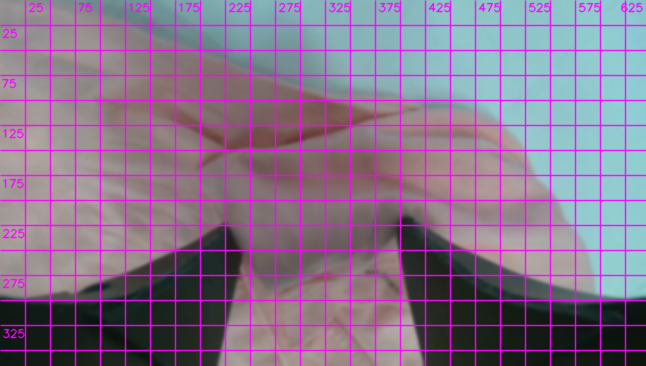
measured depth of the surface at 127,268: 16.0 cm
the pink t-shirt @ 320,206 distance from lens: 13.9 cm
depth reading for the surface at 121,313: 6.0 cm
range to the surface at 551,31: 20.7 cm
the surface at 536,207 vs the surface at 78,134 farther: the surface at 536,207
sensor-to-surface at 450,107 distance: 19.6 cm
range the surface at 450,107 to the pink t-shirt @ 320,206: 11.1 cm
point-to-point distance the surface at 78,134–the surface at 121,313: 11.7 cm
